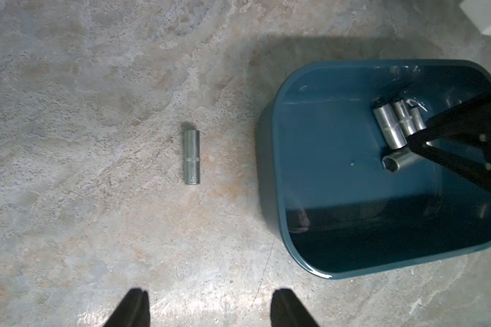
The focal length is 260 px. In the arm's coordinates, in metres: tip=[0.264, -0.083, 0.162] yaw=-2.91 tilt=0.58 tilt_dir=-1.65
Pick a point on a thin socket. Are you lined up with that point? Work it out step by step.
Thin socket: pixel (384, 115)
Where the gripper would land: (178, 225)
Error right in the picture ≈ 0.221 m
Error up in the picture ≈ 0.103 m
Picture right, in the arm's axes = (cos(yaw), sin(yaw)) = (cos(-2.91), sin(-2.91)) = (-0.973, -0.230)
Picture up, in the arm's axes = (-sin(yaw), cos(yaw)) = (0.230, -0.973)
Move = error right × picture right + error up × picture up = 0.221 × (-0.973, -0.230) + 0.103 × (0.230, -0.973) = (-0.191, -0.151) m
Target = tip + move = (0.264, -0.083) + (-0.191, -0.151) = (0.073, -0.234) m
Length of the move = √((-0.191)² + (-0.151)²) = 0.243 m
Lined up (within 0.02 m)? 0.243 ≥ 0.02, so no
